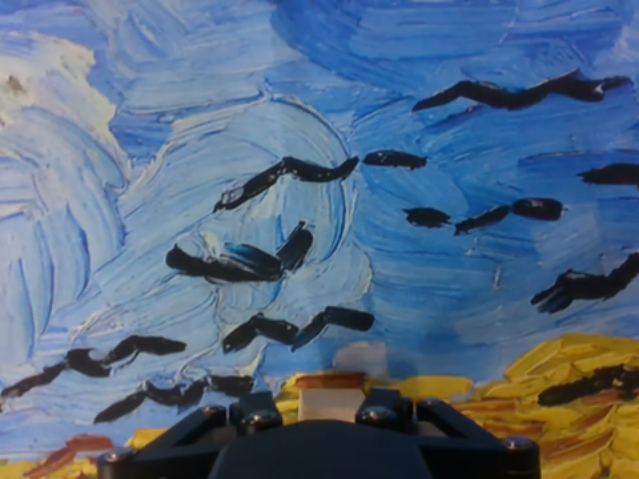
I want to know how far the painted cloth at 167,159 is from the camera. Roughly is fine. Say it as you would aloud.

twenty-nine centimetres

What is the distance between the point at 357,201 and the painted cloth at 167,159, measured point to point? Roughly is fine. Say it as you would aloud.

nine centimetres

Measure how far the point at 120,294 and the point at 281,377 are from each other. Roughly is fine. Say it as you would aloud.

nine centimetres

Checking: how far is the point at 250,44 from the point at 204,87? Roughly is fine. Say it as you would aloud.

three centimetres

I'm wondering how far the point at 285,232 is from the point at 33,306. Roughly is fine. Say it as you would aloud.

thirteen centimetres

